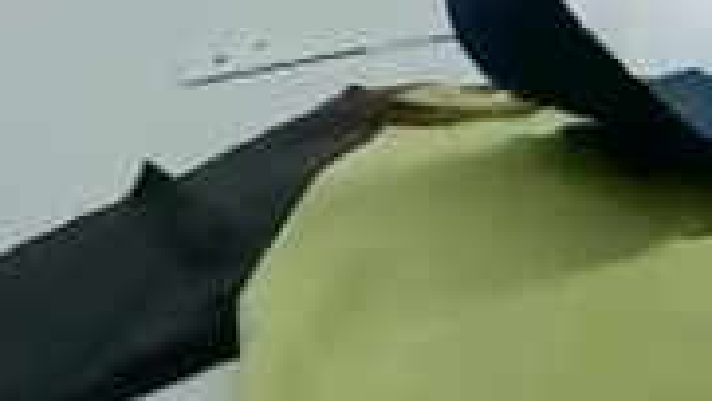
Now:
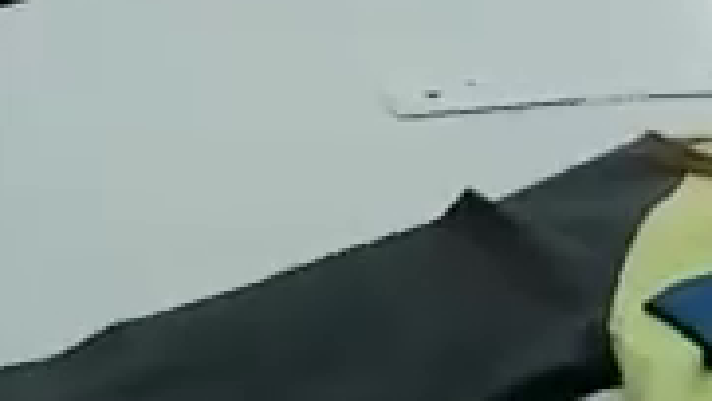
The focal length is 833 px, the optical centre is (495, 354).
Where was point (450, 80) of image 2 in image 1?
[240, 44]
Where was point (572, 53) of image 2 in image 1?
[363, 7]
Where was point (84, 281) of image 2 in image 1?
out of view
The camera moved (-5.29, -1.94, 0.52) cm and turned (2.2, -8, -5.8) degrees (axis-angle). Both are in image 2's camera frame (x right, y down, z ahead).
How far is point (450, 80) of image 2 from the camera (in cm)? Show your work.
In image 1: (240, 44)
Lens distortion: too large to triangulate
Depth by eye ~ 58.2 cm
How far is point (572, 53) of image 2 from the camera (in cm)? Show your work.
In image 1: (363, 7)
Lens distortion: too large to triangulate
Depth by eye ~ 64.4 cm
